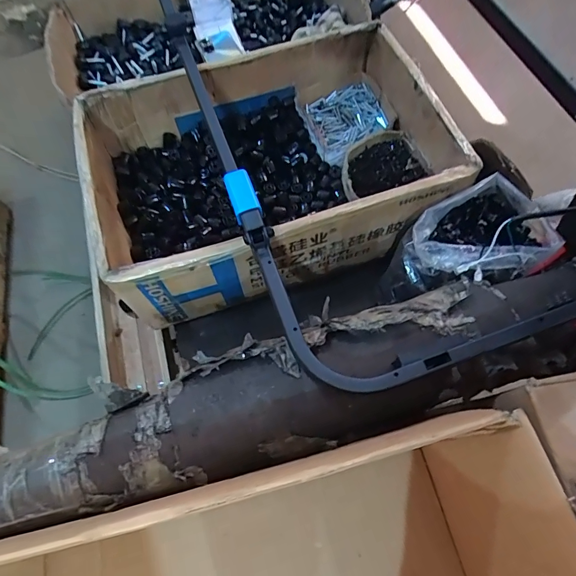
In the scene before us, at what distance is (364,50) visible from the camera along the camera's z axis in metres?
0.677

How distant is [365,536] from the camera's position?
50.7cm

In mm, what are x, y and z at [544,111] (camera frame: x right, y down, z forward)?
(992, -680, 1533)

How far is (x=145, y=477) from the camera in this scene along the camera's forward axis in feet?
1.255

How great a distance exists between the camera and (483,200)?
555mm

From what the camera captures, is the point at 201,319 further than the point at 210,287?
Yes

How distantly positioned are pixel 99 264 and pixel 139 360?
23.9cm

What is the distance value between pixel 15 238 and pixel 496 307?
1.754 metres

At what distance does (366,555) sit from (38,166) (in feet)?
6.575

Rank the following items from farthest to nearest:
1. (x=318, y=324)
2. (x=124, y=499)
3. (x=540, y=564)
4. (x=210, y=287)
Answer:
(x=210, y=287) → (x=318, y=324) → (x=124, y=499) → (x=540, y=564)

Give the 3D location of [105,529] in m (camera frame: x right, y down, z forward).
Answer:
(-0.132, 0.175, 0.288)

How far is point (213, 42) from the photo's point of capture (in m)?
0.764

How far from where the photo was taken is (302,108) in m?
0.713

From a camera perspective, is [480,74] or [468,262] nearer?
[468,262]

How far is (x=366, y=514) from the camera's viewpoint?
0.514 metres

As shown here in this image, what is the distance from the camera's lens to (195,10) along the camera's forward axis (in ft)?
2.564

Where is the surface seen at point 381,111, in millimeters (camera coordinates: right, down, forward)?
(166, -315, 708)

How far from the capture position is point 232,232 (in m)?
0.618

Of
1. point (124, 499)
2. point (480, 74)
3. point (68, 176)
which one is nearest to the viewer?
point (124, 499)

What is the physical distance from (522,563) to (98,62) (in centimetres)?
106.1

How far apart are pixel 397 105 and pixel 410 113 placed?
3.5 centimetres

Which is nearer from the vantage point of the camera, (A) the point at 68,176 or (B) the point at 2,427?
(B) the point at 2,427

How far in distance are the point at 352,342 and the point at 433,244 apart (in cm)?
17.0
